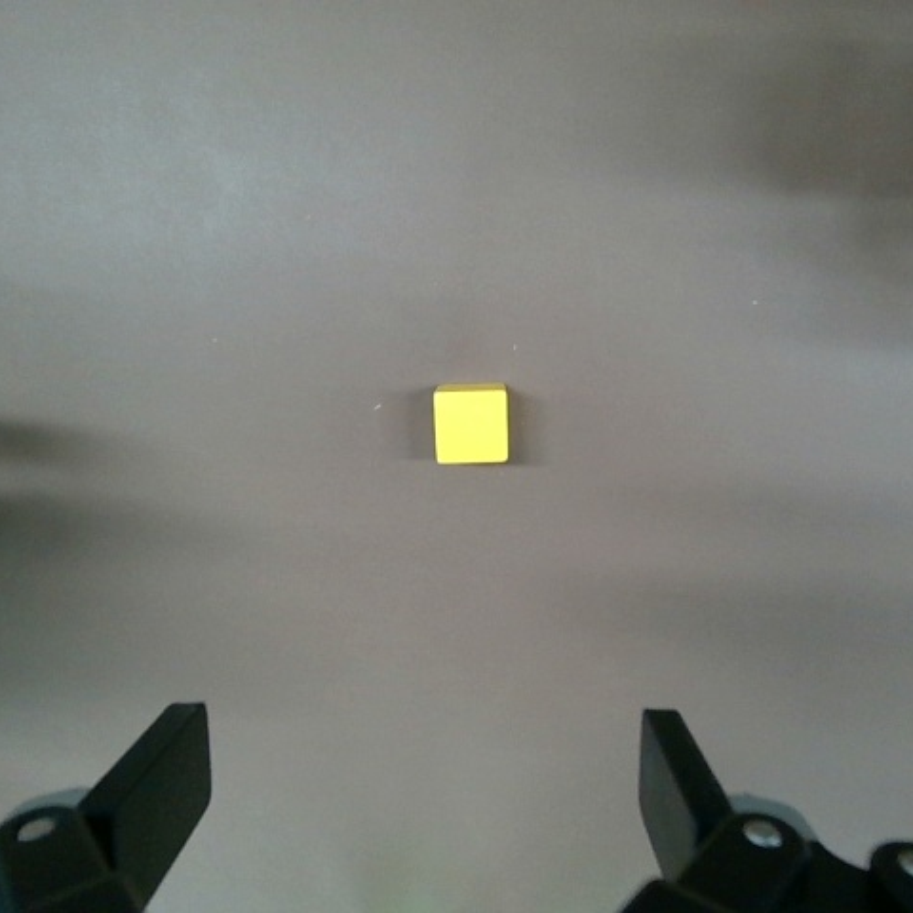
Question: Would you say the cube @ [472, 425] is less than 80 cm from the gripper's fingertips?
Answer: Yes

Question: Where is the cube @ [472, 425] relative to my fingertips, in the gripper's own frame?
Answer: Right by 0.9 cm, up by 4.3 cm, forward by 34.7 cm

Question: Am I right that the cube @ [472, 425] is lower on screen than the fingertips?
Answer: No

